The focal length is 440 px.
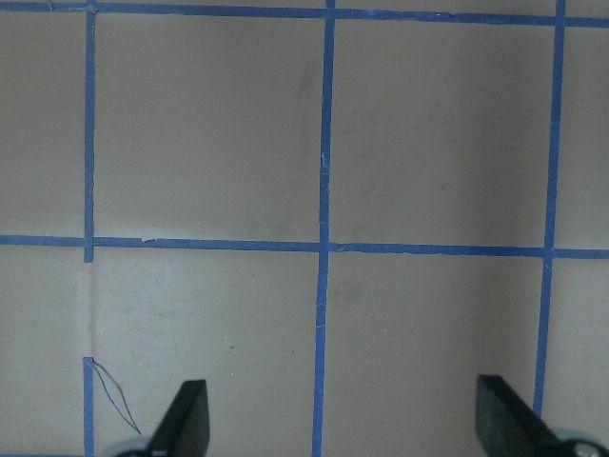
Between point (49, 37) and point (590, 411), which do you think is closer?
point (49, 37)

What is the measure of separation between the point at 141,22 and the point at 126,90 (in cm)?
7.1

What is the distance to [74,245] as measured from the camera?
46.2 centimetres

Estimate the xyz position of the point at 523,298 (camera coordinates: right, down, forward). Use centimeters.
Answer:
(23.1, 7.4, 47.0)

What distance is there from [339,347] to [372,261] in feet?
0.33

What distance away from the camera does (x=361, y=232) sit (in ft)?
1.52

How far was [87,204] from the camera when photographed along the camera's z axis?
459 mm

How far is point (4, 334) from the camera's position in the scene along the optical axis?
18.42 inches

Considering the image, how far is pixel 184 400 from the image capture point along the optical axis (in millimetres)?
130

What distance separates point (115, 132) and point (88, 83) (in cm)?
5.7

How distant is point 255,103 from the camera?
454 millimetres

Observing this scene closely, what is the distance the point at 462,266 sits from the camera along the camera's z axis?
46.7 cm

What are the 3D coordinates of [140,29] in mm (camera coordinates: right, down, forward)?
(-169, -202, 448)

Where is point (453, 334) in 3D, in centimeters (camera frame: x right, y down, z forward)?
(15.6, 11.3, 47.2)

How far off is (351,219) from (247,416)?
23.9cm

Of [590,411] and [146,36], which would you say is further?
[590,411]

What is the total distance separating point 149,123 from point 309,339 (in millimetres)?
280

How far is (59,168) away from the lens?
45.7 centimetres

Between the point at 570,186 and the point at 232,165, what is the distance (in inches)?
13.92

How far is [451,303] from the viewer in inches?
18.48
